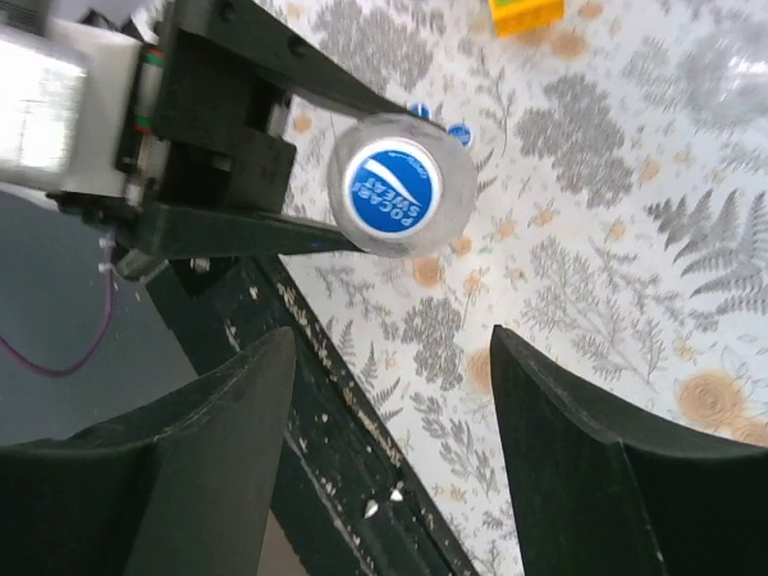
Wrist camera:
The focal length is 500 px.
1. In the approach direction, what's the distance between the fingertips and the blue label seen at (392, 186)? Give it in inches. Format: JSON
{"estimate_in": 1.2}
